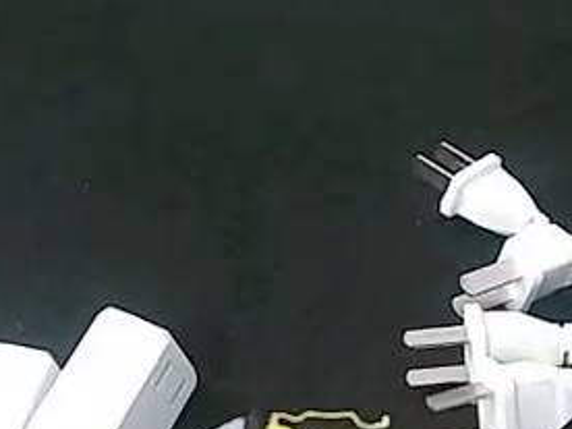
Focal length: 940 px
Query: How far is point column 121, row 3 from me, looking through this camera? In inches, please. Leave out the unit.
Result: 16
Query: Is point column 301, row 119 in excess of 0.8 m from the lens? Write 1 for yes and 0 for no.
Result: 0
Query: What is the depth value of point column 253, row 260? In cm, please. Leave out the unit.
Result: 30
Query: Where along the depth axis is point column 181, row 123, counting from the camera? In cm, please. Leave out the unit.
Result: 35
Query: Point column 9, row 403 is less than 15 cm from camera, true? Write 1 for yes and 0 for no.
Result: 0
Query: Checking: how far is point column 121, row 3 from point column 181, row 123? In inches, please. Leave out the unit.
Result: 4
